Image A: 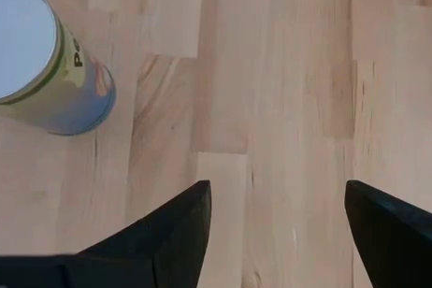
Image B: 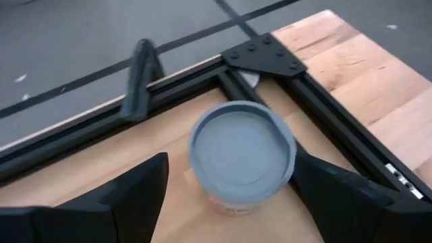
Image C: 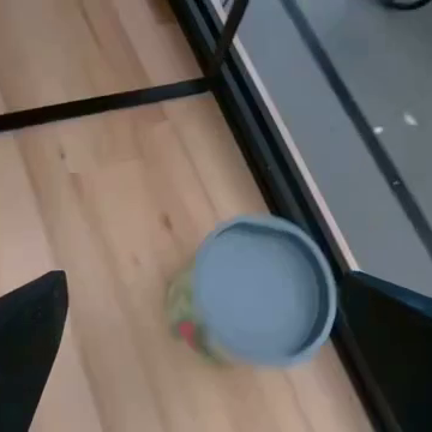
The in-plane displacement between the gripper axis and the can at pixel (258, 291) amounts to 3 cm right and 4 cm down.
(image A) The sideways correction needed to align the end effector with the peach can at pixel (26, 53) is 12 cm left.
